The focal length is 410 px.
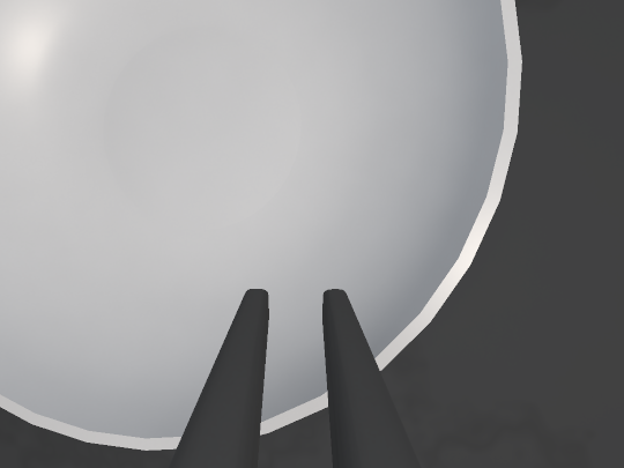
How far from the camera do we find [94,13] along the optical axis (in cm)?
14.1

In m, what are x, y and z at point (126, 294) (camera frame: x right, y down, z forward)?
(-0.064, 0.021, 0.138)

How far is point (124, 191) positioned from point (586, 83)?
162 mm

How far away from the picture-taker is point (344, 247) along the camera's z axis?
5.11 inches

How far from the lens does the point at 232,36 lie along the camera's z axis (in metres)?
0.142

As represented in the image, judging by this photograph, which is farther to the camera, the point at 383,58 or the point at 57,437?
the point at 57,437

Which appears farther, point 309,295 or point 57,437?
point 57,437

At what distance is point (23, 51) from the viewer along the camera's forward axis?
137 millimetres

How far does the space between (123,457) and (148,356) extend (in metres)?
0.057

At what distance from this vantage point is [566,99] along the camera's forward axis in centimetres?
13.9

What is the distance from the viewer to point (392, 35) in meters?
0.124

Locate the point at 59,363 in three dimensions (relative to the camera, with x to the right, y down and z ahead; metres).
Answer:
(-0.075, 0.038, 0.119)

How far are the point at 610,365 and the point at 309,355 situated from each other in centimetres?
10.2

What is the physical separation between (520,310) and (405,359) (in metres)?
0.042

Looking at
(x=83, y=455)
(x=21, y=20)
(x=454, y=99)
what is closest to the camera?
(x=454, y=99)

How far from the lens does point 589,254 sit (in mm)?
139

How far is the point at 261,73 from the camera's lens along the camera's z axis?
0.142 metres
